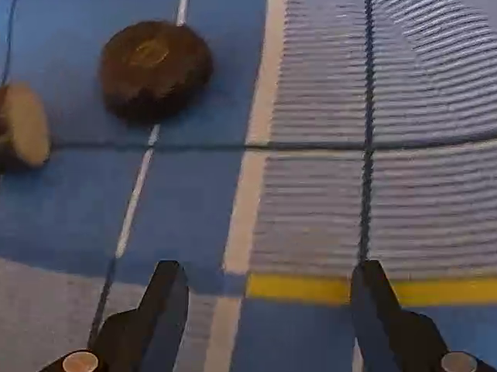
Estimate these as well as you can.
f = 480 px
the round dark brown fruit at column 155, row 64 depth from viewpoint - 6 in.
